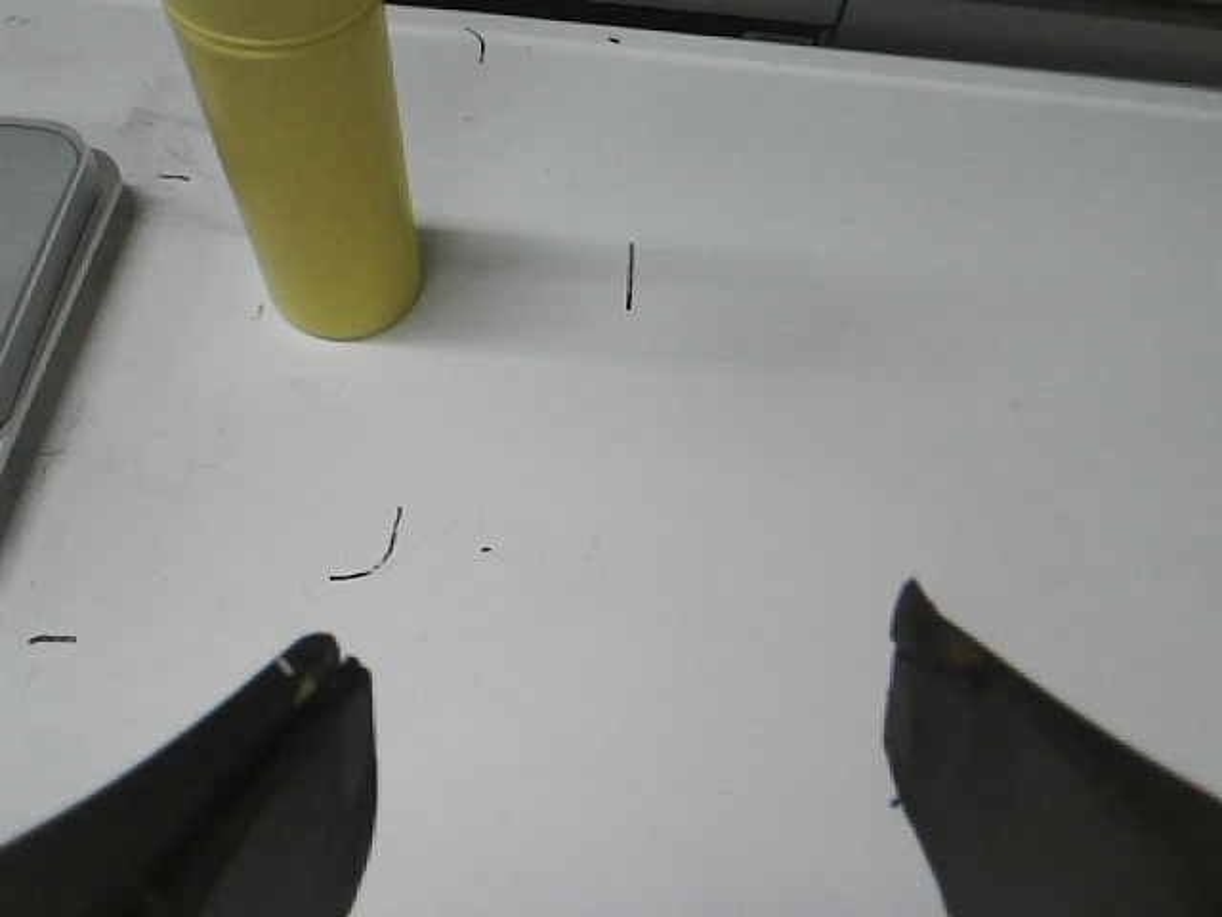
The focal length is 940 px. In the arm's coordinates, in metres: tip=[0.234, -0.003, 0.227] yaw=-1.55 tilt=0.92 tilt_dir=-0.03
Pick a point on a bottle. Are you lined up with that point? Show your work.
Bottle: pixel (291, 75)
Spot straight below the gripper: (588, 897)
Error right in the image ≈ -0.088 m
Error up in the image ≈ 0.201 m
Image right, in the arm's axes = (cos(yaw), sin(yaw)) = (cos(-1.55), sin(-1.55)) = (0.021, -1.000)
Image up, in the arm's axes = (-sin(yaw), cos(yaw)) = (1.000, 0.021)
Move = error right * image right + error up * image up = -0.088 * (0.021, -1.000) + 0.201 * (1.000, 0.021) = (0.199, 0.092) m
New position = tip + move = (0.234, -0.003) + (0.199, 0.092) = (0.433, 0.089) m
Length of the move = sqrt(0.199^2 + 0.092^2) = 0.219 m
Lined up (within 0.02 m)? 0.219 >= 0.02, so no
